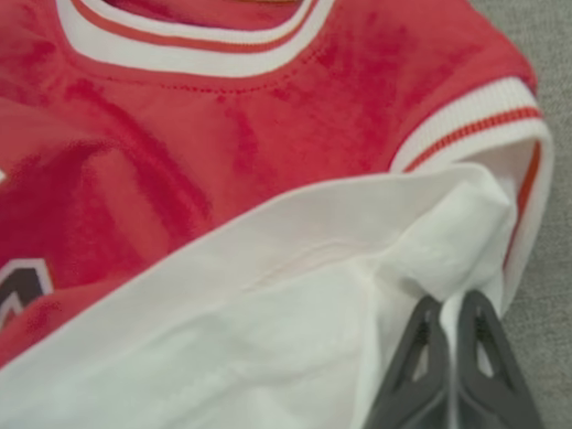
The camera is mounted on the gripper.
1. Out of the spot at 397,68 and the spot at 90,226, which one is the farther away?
the spot at 90,226
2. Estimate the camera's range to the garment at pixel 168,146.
149 millimeters
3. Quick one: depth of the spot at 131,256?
136 millimeters
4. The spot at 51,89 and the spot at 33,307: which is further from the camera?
the spot at 51,89
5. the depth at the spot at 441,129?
96 millimeters
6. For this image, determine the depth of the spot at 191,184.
143 millimeters
